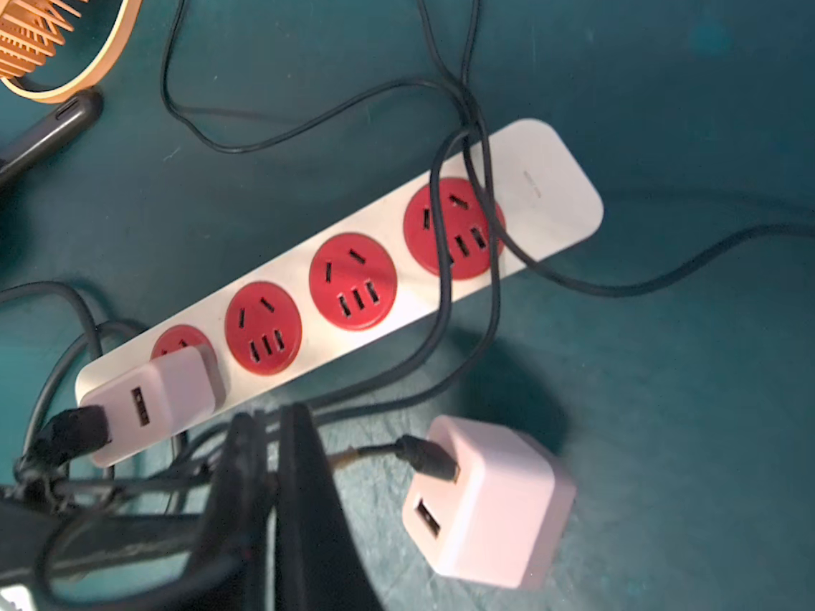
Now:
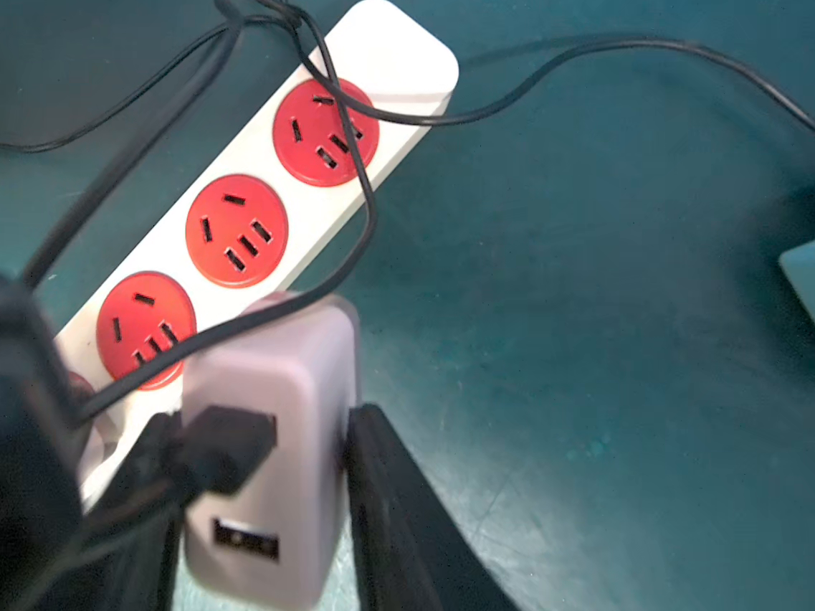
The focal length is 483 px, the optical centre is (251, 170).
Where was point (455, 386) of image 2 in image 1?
hidden
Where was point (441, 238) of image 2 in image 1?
[545, 345]
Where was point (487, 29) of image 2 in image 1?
[669, 164]
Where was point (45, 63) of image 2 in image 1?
[239, 62]
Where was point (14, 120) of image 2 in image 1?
[204, 103]
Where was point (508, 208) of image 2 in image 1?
[624, 346]
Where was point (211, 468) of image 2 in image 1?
moved
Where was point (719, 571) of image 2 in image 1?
out of view
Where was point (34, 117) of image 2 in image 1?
[220, 106]
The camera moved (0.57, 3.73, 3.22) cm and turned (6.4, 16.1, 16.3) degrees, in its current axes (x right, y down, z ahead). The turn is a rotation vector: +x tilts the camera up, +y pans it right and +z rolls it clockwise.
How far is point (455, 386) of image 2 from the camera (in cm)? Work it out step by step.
In image 1: hidden, so can't triangulate
Depth by eye ≈ 17.5 cm
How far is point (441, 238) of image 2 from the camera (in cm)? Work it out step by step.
In image 1: (545, 345)
Lens distortion: small, but non-square pixels can throw off triangulation
Depth by eye ≈ 18.6 cm
